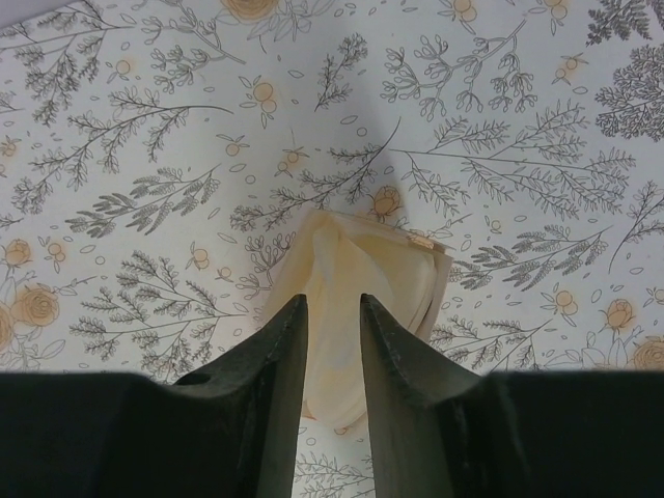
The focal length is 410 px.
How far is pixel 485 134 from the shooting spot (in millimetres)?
262

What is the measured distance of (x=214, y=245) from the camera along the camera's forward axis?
10.68 inches

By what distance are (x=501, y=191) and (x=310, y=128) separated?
131 mm

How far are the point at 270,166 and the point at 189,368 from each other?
148 millimetres

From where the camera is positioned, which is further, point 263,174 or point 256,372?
point 263,174

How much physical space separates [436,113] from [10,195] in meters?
0.289

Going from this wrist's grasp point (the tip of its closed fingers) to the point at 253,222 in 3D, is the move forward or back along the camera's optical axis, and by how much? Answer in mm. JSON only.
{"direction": "forward", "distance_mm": 120}

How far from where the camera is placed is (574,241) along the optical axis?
266 mm

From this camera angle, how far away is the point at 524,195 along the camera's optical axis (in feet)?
0.868

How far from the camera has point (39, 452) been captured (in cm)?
3.0

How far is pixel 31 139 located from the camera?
26.9 cm

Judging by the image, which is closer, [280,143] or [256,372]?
[256,372]

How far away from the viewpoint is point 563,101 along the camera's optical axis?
26.0 centimetres

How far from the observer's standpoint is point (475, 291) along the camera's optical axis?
270 millimetres

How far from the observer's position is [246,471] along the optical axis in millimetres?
63

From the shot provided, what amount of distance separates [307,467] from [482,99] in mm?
274

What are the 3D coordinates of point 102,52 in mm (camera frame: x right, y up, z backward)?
(-154, 132, -264)

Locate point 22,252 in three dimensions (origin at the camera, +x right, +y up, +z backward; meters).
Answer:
(-0.214, 0.001, -0.274)

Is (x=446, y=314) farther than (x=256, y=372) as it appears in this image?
Yes

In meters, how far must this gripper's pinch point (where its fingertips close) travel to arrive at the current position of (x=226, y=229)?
0.145

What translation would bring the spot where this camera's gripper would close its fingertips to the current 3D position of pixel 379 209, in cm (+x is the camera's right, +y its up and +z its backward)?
(3.0, 4.8, -11.8)

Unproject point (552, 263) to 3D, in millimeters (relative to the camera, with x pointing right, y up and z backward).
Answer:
(143, -6, -267)

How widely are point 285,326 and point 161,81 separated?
228 mm

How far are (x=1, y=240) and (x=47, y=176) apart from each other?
5.4cm

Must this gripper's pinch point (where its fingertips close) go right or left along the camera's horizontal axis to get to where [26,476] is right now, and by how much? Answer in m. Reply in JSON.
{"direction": "left", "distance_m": 0.020}
